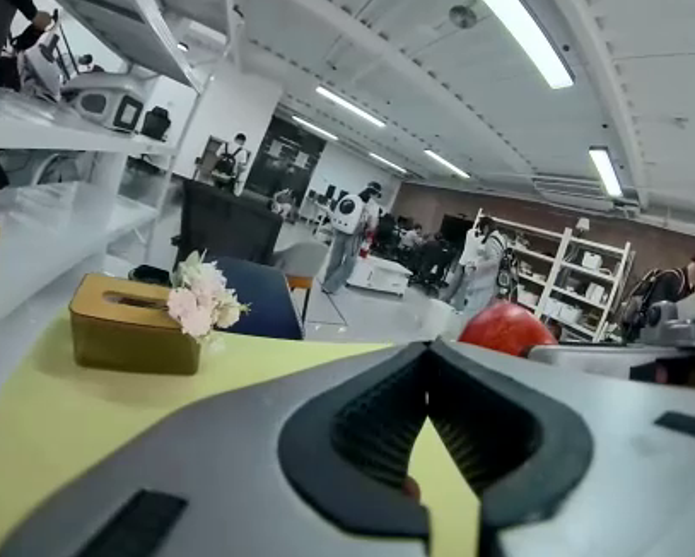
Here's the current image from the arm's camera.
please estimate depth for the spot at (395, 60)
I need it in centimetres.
213.8 centimetres.
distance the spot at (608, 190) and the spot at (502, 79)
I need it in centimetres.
203.0 centimetres.
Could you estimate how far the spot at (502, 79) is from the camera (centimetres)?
176.6 centimetres.
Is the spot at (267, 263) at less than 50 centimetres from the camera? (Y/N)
N.
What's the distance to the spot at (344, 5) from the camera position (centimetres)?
171.9 centimetres.
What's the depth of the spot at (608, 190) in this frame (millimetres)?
2030 millimetres.
